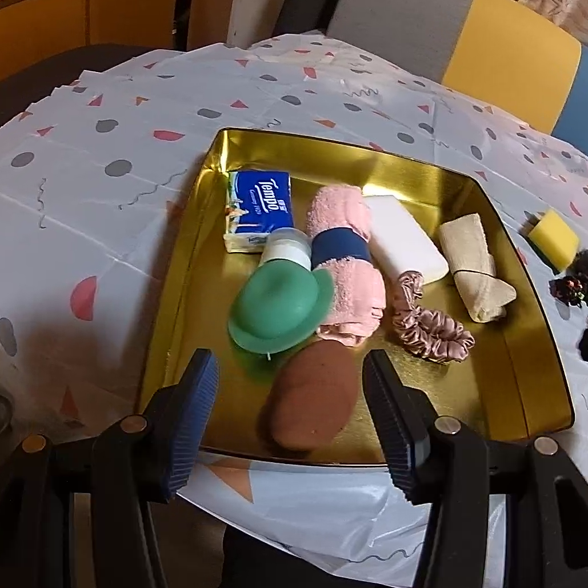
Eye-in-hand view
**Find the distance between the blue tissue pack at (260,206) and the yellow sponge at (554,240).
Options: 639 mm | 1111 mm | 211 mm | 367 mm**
367 mm

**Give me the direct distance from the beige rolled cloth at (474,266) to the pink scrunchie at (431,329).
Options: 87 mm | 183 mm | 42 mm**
87 mm

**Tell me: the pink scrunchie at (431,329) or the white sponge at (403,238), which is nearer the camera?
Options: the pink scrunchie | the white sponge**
the pink scrunchie

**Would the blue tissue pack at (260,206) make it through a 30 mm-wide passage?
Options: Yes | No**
No

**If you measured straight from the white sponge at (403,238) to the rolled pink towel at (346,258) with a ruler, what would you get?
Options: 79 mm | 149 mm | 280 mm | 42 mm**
79 mm

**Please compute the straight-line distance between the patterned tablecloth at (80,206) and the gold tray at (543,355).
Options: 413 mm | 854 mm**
413 mm

